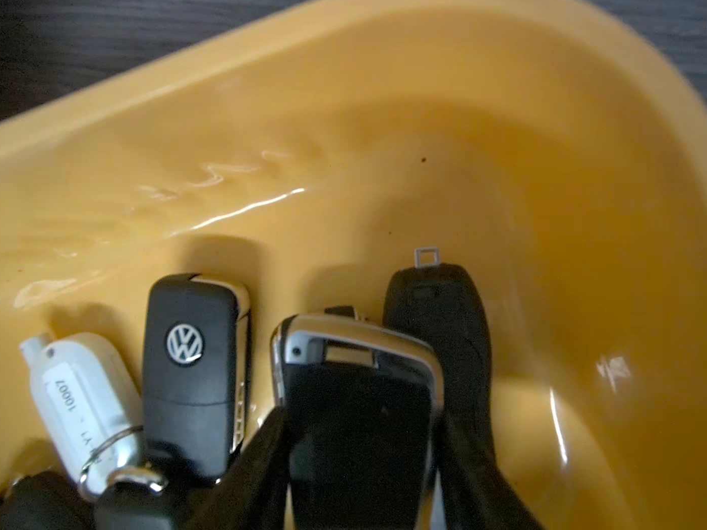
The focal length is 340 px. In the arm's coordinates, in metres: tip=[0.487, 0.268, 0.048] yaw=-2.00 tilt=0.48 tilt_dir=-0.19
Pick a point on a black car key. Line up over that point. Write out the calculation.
Black car key: at (354, 396)
Where the gripper would land: (377, 422)
Gap right in the picture ~ -0.003 m
Gap up in the picture ~ 0.014 m
Picture right, in the arm's axes = (cos(yaw), sin(yaw)) = (cos(-2.00), sin(-2.00)) = (-0.416, -0.909)
Picture up, in the arm's axes = (-sin(yaw), cos(yaw)) = (0.909, -0.416)
Move = gap right * picture right + gap up * picture up = -0.003 * (-0.416, -0.909) + 0.014 * (0.909, -0.416) = (0.014, -0.003) m
Target = tip + move = (0.487, 0.268) + (0.014, -0.003) = (0.501, 0.265) m
Length of the move = sqrt(0.014**2 + (-0.003)**2) = 0.014 m
Lined up already (within 0.02 m)? 0.014 < 0.02, so yes
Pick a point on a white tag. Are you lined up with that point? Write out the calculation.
White tag: at (77, 396)
Where the gripper would land: (377, 422)
Gap right in the picture ~ -0.108 m
Gap up in the picture ~ -0.005 m, ignoring height (the point only appears above the landing spot because of the viewpoint)
Picture right, in the arm's axes = (cos(yaw), sin(yaw)) = (cos(-2.00), sin(-2.00)) = (-0.416, -0.909)
Picture up, in the arm's axes = (-sin(yaw), cos(yaw)) = (0.909, -0.416)
Move = gap right * picture right + gap up * picture up = -0.108 * (-0.416, -0.909) + (-0.005) * (0.909, -0.416) = (0.040, 0.100) m
Target = tip + move = (0.487, 0.268) + (0.040, 0.100) = (0.527, 0.368) m
Length of the move = sqrt(0.040**2 + 0.100**2) = 0.108 m
Lined up (within 0.02 m)? 0.108 >= 0.02, so no
